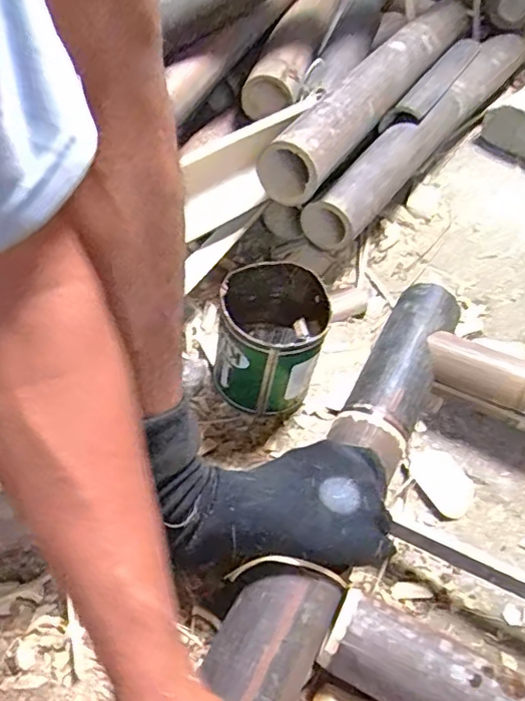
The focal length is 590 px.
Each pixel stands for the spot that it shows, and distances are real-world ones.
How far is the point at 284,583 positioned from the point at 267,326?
0.250 m

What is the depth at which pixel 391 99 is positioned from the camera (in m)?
0.721

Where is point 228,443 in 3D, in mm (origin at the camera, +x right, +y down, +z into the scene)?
(-33, 90, 563)

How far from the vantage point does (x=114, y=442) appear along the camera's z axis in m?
0.274

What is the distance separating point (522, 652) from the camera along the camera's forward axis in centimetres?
46.6

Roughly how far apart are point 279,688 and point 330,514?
4.68 inches

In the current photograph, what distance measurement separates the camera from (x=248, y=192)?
0.937 metres

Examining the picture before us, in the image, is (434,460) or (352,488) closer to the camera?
(352,488)

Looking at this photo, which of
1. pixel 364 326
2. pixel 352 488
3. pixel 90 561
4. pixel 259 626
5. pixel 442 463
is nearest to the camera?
pixel 90 561

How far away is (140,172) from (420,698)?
374 millimetres

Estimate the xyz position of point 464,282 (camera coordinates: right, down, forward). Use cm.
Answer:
(23.9, -8.0, 72.0)

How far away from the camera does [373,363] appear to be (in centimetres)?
56.7

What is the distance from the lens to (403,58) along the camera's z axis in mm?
759

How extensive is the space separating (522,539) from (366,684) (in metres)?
0.211

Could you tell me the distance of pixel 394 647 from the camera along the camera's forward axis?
0.399 m

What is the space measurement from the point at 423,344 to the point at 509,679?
28.6cm

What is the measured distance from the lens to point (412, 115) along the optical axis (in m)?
0.754

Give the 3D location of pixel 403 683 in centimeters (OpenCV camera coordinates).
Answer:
(9.4, 22.3, 39.0)

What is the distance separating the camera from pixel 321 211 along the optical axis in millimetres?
668

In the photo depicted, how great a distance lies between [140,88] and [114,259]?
8.8 cm

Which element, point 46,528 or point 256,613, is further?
point 256,613

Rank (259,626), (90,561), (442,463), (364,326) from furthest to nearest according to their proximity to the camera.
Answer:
(364,326) > (442,463) > (259,626) > (90,561)

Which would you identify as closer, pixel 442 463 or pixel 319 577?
pixel 319 577
